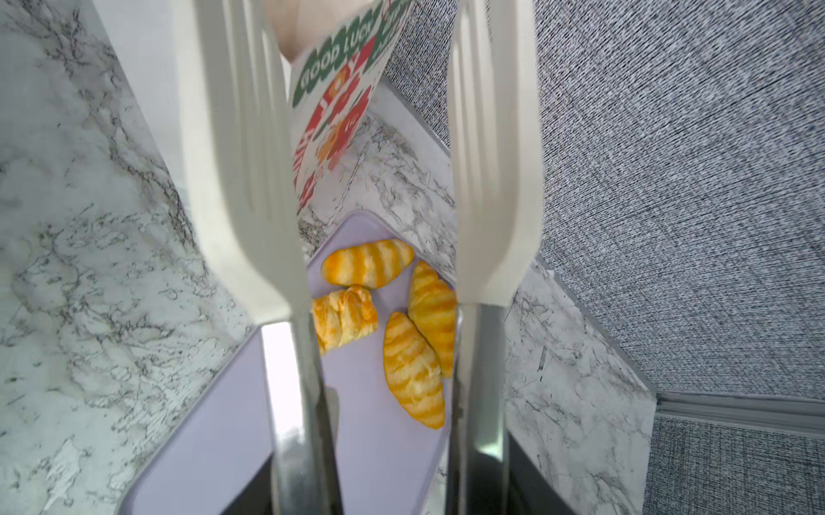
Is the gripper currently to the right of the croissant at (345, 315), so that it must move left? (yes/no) Yes.
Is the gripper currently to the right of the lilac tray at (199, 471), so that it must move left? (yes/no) Yes.
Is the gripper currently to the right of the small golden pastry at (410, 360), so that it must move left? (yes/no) No.
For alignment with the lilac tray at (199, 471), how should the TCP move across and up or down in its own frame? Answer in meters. Left 0.186 meters; down 0.209 meters.
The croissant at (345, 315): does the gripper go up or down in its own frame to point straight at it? Down.
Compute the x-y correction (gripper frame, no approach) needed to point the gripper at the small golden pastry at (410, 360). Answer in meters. Right 0.016 meters; down 0.181 meters.
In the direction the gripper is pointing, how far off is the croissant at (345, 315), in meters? Approximately 0.198 meters.
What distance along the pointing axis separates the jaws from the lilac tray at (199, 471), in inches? Approximately 3.7 inches.
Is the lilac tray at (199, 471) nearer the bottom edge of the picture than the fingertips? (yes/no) Yes.
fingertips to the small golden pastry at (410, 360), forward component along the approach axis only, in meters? Approximately 0.190 meters.
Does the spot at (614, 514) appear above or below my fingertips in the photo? Below.
